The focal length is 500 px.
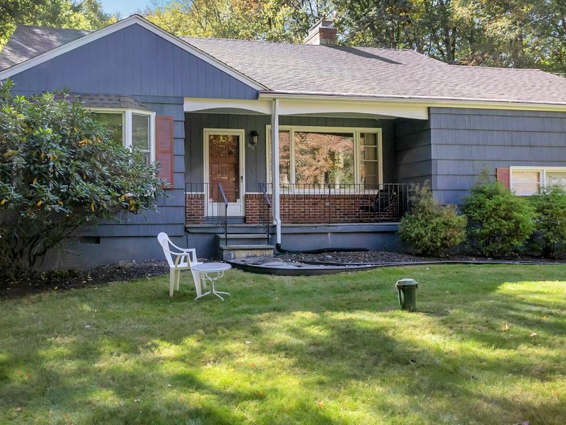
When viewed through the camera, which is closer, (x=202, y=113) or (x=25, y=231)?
(x=25, y=231)

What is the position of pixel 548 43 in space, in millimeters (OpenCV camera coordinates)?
(10990, -7160, 22814)

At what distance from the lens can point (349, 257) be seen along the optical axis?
9.79 meters

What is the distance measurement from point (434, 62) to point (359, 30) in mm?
9580

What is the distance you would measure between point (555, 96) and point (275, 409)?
12.2 meters

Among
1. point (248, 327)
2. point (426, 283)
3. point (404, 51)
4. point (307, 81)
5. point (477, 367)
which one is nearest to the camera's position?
point (477, 367)

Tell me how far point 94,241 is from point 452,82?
30.6 feet

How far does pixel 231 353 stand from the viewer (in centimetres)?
427

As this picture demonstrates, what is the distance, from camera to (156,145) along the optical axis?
9.34m

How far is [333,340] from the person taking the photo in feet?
15.0

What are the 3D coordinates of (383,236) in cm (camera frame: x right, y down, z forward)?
(207, 52, 1118)

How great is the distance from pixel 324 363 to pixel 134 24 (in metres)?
7.76

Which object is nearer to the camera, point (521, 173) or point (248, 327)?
point (248, 327)

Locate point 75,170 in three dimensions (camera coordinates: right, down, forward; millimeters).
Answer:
(-3008, -603, 6829)

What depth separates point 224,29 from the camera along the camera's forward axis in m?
25.4

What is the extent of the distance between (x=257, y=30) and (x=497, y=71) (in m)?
12.7

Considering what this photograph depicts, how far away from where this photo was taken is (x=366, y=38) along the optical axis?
78.4 ft

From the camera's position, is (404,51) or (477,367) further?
(404,51)

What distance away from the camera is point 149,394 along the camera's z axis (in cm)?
341

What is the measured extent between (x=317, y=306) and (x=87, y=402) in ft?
10.2

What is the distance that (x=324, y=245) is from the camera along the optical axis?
10618mm

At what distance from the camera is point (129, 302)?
245 inches

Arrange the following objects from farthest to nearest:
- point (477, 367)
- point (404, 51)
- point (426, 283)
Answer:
1. point (404, 51)
2. point (426, 283)
3. point (477, 367)
